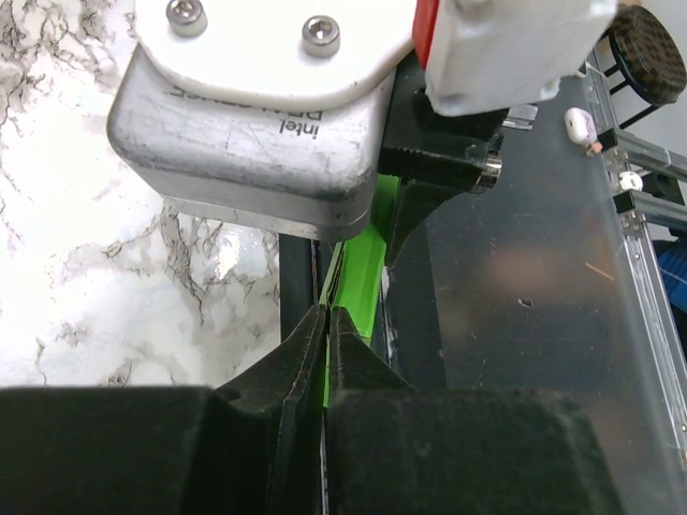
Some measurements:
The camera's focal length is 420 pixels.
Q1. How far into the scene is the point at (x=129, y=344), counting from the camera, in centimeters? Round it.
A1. About 28 cm

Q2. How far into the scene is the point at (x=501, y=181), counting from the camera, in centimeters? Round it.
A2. About 52 cm

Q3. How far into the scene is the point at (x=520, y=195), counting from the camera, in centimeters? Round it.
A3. About 54 cm

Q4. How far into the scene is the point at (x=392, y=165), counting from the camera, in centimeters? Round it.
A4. About 7 cm

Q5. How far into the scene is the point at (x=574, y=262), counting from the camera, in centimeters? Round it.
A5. About 55 cm

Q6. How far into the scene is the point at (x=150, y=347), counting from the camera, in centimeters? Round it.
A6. About 29 cm

